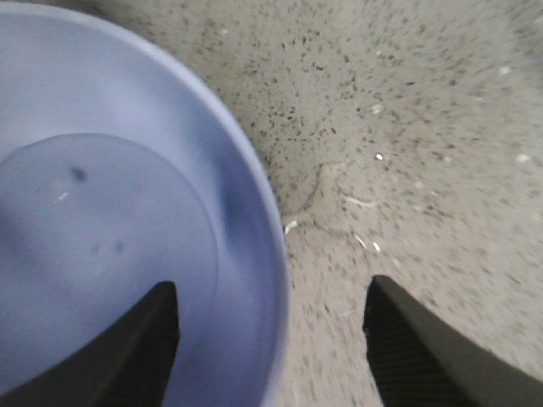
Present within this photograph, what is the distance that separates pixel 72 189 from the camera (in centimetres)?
17.4

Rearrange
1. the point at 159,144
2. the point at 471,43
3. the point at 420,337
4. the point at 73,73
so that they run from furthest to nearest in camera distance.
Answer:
the point at 471,43, the point at 159,144, the point at 73,73, the point at 420,337

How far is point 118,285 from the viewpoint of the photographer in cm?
17.3

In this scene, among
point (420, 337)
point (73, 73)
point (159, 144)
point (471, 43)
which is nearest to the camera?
point (420, 337)

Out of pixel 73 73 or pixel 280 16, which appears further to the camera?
pixel 280 16

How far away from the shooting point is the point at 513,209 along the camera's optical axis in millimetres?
190

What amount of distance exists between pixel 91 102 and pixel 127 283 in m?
0.07

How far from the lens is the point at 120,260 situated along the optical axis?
0.17 metres

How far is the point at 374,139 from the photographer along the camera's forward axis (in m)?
0.19

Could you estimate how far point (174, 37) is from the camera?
0.18 meters

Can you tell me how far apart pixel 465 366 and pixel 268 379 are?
0.07 meters

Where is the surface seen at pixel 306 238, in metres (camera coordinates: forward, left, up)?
(0.185, -0.015, -0.015)

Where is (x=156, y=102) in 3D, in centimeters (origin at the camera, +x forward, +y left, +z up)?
(15.3, 4.2, 3.7)

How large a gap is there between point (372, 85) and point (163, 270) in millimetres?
122

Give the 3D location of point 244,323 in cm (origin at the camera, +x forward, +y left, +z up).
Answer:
(14.3, 0.9, -4.1)

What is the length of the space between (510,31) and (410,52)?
0.05 m

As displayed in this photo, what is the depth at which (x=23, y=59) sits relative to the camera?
0.462 feet

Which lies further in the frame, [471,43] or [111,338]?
[471,43]

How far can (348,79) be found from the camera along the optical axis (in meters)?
0.19

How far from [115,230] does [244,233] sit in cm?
5.8

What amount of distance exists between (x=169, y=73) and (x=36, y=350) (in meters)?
0.12

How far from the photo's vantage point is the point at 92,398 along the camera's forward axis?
0.07 meters

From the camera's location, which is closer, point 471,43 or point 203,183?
point 203,183
